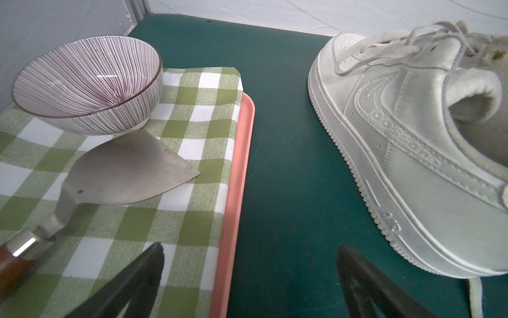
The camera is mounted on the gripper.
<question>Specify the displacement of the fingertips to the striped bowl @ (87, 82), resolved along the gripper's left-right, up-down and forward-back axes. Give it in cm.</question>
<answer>left by 17.1 cm, up by 6.8 cm, forward by 13.4 cm</answer>
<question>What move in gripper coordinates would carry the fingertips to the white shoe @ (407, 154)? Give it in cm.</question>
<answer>right by 10.6 cm, up by 3.4 cm, forward by 4.6 cm</answer>
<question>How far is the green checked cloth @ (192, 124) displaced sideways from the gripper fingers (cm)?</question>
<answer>left by 6.5 cm</answer>
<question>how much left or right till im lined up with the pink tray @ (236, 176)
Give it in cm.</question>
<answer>left by 1.5 cm</answer>
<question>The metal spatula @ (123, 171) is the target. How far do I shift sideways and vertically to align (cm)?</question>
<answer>left by 10.6 cm, up by 1.1 cm</answer>
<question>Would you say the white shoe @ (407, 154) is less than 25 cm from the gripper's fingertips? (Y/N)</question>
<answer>Y</answer>
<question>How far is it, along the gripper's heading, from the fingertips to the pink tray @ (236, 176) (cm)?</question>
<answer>7.8 cm</answer>
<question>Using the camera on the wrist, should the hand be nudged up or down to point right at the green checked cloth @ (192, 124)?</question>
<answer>up</answer>
